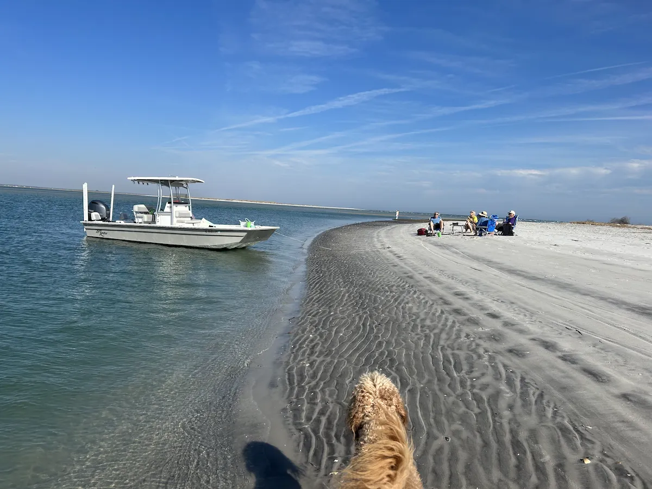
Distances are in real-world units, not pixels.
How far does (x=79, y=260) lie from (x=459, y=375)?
15.7 meters

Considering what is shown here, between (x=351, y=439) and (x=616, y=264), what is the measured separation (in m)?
12.1

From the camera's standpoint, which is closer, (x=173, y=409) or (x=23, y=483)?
(x=23, y=483)

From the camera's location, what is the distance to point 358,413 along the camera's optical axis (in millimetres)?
2980

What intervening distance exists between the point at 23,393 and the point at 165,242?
1592cm

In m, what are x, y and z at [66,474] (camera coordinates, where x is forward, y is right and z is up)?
(3.94, -2.67, -2.37)

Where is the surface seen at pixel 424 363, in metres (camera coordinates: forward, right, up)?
(6.04, 1.56, -1.88)

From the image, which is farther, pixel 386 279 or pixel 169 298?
pixel 386 279

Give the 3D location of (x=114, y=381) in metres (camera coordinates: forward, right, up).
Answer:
(5.84, -3.24, -2.09)

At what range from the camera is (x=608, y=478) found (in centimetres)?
332

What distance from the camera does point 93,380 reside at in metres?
5.83

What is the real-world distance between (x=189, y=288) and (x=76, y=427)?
759cm

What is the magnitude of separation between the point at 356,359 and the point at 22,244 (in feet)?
60.6

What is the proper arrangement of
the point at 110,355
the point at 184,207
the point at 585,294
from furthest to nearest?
1. the point at 184,207
2. the point at 585,294
3. the point at 110,355

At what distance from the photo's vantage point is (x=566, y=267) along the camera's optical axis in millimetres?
11945

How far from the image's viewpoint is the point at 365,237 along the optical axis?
29.7 m

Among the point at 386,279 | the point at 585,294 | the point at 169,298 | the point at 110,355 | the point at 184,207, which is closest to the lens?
the point at 110,355

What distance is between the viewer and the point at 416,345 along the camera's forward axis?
683 centimetres

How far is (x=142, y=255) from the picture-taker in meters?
18.0

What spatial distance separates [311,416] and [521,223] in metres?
45.5

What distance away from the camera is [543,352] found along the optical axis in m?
5.86

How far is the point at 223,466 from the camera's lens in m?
4.05

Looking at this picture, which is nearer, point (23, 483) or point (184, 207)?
point (23, 483)
